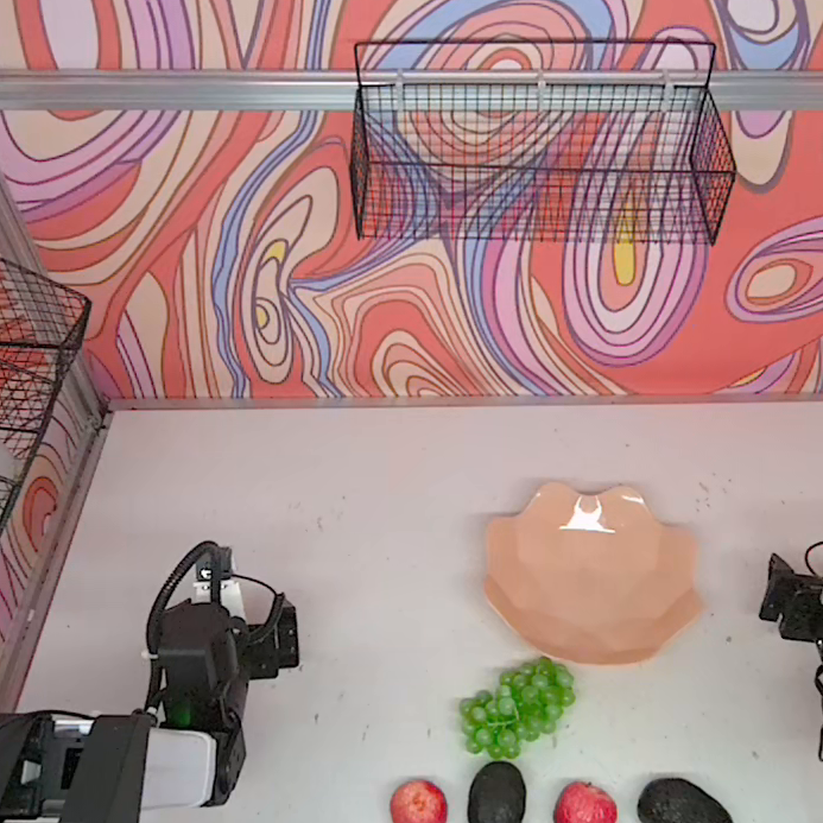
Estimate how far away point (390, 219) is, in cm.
107.1
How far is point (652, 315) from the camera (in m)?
1.185
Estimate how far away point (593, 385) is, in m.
1.273
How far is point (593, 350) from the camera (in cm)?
122.7
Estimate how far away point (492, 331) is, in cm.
120.3
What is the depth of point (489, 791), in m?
0.835
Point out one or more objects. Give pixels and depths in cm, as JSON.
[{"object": "green fake grape bunch", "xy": [529, 700], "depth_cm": 89.1}, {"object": "pink faceted fruit bowl", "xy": [596, 577], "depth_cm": 104.0}]
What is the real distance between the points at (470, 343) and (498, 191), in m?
0.232
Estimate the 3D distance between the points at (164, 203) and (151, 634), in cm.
57.2
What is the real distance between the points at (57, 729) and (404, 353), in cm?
78.3
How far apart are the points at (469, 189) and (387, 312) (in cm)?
20.9
